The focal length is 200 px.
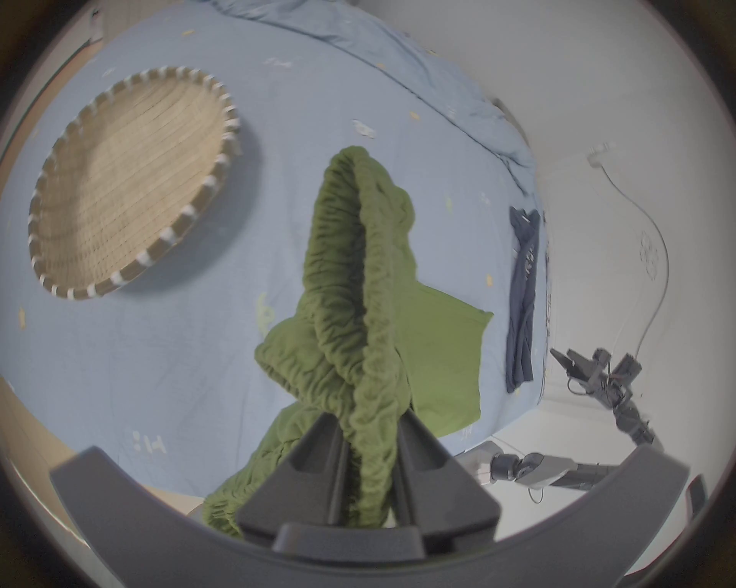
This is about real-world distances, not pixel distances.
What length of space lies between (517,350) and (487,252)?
33.0cm

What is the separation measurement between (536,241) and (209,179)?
0.910m

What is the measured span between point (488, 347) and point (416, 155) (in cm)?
48.5

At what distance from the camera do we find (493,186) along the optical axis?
0.539 m

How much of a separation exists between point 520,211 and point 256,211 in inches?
35.65

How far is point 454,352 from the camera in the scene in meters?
0.357

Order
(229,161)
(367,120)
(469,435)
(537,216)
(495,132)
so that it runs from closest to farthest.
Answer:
(229,161)
(367,120)
(469,435)
(495,132)
(537,216)

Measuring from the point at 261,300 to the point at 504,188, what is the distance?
838 mm

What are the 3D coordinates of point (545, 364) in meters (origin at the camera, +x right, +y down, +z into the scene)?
(0.872, 0.343, 0.732)

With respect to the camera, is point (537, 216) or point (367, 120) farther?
point (537, 216)

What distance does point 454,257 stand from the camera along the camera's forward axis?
1.286 feet

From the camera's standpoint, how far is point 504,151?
1.890 feet

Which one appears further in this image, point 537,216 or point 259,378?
point 537,216

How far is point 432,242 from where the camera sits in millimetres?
361

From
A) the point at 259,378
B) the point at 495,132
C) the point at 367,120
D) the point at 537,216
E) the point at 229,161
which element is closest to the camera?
the point at 229,161

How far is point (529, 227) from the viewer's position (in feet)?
1.868

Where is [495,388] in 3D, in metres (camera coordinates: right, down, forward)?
(0.366, 0.270, 0.473)

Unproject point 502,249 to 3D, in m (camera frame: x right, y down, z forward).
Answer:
(0.406, -0.137, 0.520)

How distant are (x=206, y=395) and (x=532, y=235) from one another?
0.923 m

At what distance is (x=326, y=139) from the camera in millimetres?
261

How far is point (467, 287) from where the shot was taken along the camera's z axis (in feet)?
1.345

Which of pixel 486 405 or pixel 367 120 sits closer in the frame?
pixel 367 120

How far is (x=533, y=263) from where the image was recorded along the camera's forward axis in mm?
579
